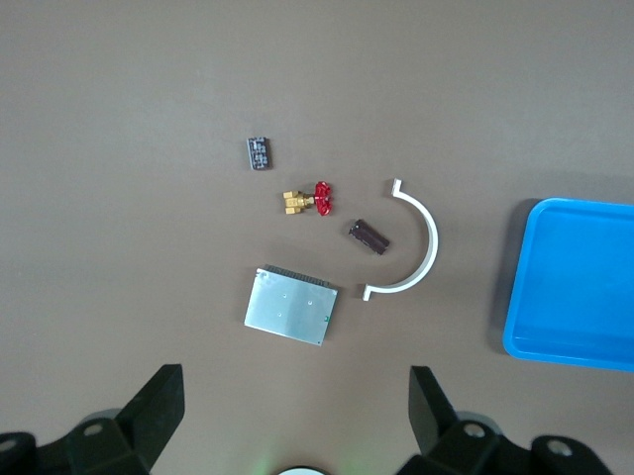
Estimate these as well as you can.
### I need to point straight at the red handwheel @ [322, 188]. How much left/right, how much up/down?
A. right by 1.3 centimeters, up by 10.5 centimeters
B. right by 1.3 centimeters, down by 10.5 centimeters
A.

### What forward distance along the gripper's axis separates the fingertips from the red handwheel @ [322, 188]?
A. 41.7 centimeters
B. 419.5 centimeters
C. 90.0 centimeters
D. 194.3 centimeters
A.

